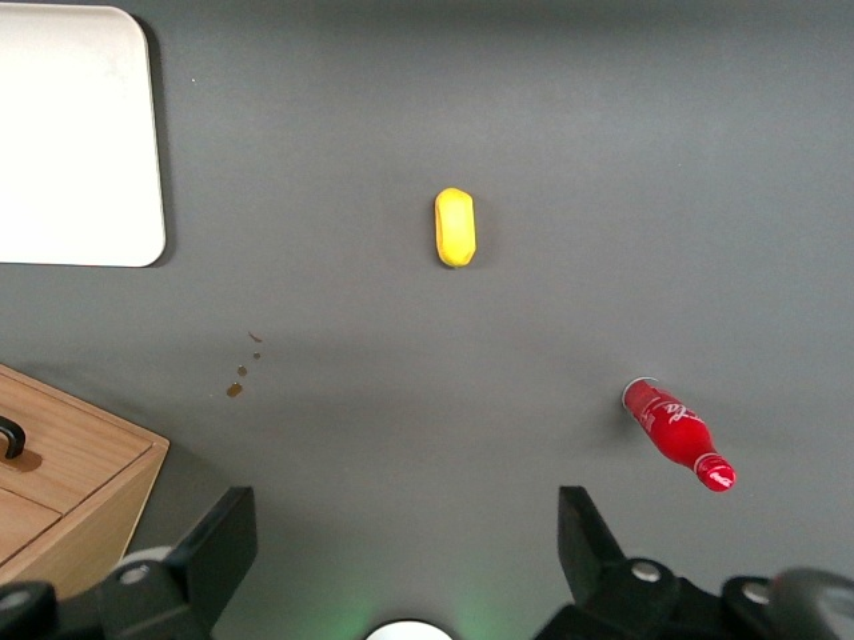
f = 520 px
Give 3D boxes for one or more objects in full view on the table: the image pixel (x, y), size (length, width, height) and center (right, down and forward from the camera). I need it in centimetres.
red coca-cola bottle: [675, 430], [4.0, 3.8, 19.0], [24.7, 10.4, 52.3] cm

